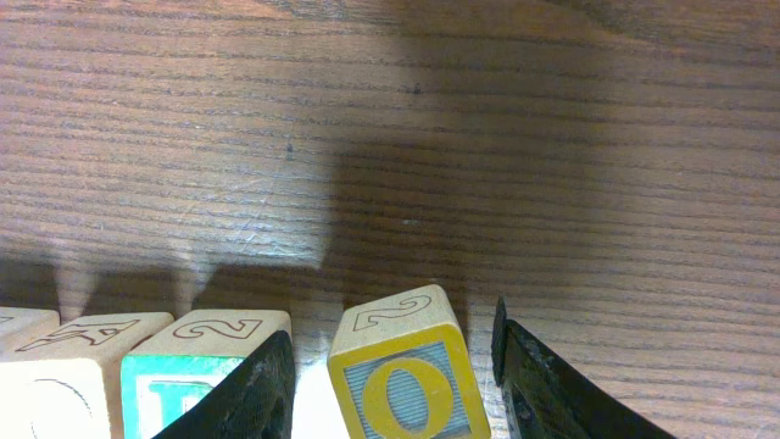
<question>Nudge the cube at x=61, y=403 a little leftward in the picture: are the block at x=399, y=365 and the cube at x=61, y=403 then closer together or further apart?</question>
<answer>further apart</answer>
<question>Should a gripper that must stay clear of the block at x=399, y=365 avoid moving right from the cube at x=61, y=403, as seen by the camera?</question>
<answer>yes</answer>
